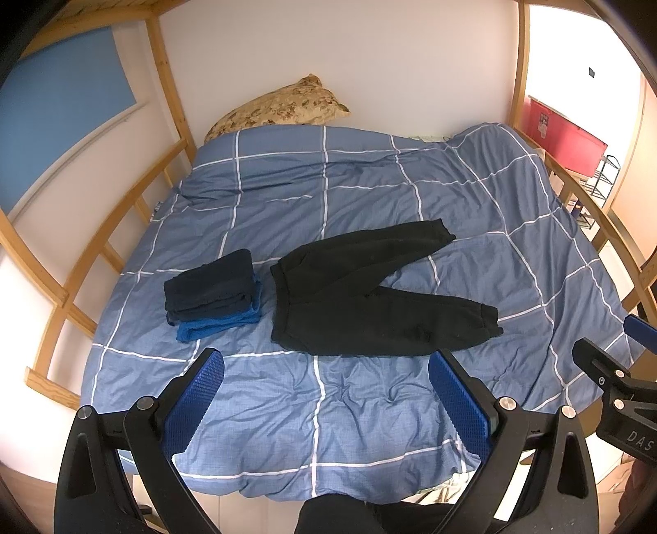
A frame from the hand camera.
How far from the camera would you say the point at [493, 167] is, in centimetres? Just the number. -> 82.8
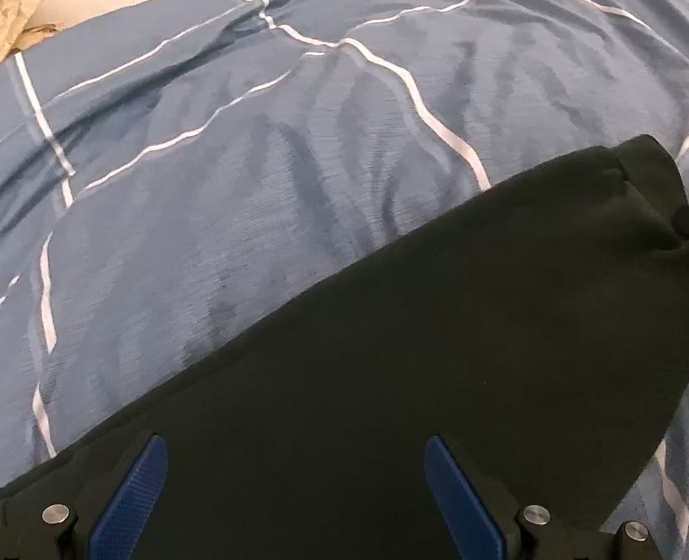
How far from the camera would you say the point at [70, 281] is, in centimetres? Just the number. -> 24.1
